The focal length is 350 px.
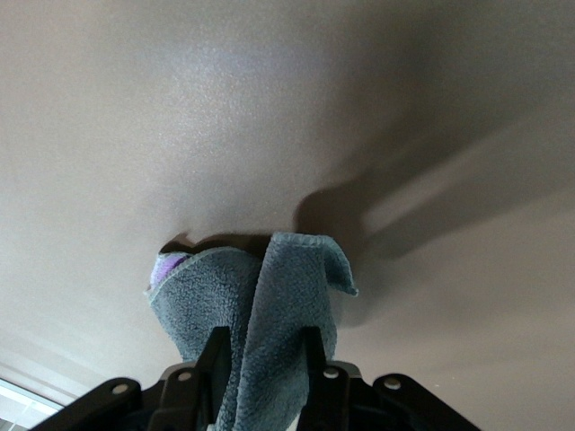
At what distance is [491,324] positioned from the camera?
0.194 m

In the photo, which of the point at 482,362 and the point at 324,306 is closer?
the point at 324,306

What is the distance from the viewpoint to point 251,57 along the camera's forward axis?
0.123 meters

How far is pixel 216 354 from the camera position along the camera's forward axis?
5.32 inches

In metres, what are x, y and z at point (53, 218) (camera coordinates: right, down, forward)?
(-0.157, 0.001, 0.229)

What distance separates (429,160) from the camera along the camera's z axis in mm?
133

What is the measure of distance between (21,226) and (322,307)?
0.754ft

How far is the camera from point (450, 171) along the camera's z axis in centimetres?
13.5

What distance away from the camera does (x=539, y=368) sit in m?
0.211

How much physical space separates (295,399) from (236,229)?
0.089m

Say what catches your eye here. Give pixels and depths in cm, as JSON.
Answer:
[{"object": "towel", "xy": [260, 314], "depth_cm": 15.2}]

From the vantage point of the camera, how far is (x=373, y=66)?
115 millimetres

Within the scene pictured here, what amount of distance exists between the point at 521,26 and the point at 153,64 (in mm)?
124

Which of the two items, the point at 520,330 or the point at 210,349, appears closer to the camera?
the point at 210,349

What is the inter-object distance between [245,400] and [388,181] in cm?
11.0

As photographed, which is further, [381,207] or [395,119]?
[381,207]

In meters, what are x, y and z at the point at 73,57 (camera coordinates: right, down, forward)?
(-0.089, -0.065, 0.141)

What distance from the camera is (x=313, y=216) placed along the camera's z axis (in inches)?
6.66
